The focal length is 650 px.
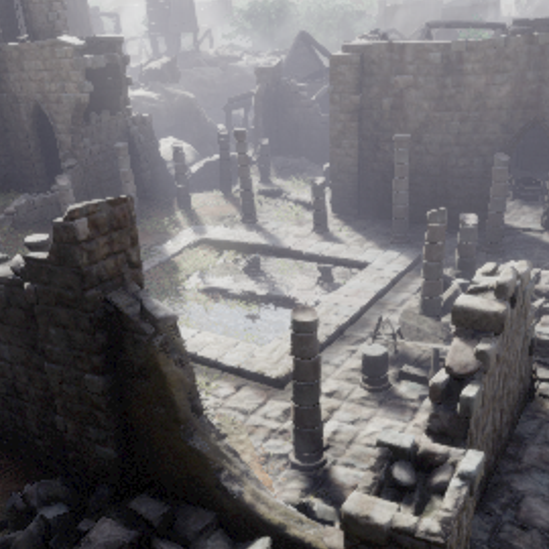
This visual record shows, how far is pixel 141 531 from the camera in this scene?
9.84 metres

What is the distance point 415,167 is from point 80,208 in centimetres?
2025

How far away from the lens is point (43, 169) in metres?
29.8

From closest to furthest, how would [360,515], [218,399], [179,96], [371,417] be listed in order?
[360,515] → [371,417] → [218,399] → [179,96]

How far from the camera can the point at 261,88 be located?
40.0 meters

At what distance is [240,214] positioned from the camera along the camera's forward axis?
98.8 ft

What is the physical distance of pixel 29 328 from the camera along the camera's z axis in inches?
439

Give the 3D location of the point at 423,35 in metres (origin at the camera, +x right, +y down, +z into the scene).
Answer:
(9.61, -15.37, 45.27)

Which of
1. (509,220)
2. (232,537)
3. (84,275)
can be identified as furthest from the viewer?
(509,220)

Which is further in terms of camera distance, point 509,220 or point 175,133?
point 175,133

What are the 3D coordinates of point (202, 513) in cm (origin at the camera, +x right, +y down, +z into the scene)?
(-118, 387, 1009)

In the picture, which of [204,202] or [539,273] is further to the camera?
[204,202]

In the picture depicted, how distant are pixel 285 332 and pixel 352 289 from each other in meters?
3.41

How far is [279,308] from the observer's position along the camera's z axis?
21.0 meters

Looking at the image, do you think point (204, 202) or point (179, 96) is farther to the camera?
point (179, 96)

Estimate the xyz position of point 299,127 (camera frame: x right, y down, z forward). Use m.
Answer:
(1.39, -8.61, 40.28)

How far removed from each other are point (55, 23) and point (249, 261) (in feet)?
52.9

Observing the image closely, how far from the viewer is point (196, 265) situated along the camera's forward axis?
24034 millimetres

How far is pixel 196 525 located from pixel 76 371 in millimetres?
3162

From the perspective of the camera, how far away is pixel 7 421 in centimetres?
1280

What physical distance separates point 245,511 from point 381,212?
20.7 m

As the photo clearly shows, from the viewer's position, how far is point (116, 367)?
10.3m

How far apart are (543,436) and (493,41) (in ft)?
53.0
